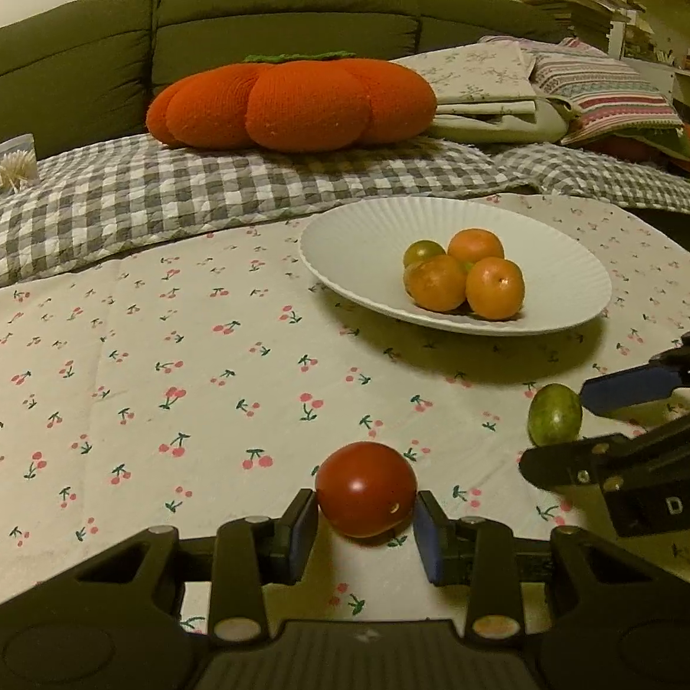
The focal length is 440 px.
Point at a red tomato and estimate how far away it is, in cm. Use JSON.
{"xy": [366, 497], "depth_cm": 14.2}
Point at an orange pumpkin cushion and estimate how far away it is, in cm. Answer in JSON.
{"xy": [295, 103], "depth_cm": 35.3}
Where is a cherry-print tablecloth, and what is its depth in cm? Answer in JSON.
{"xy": [136, 378], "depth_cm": 23.1}
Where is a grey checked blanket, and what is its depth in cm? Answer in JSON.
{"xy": [136, 195], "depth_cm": 34.8}
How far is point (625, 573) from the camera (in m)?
0.072
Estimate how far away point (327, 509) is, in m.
0.148
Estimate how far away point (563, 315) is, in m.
0.231
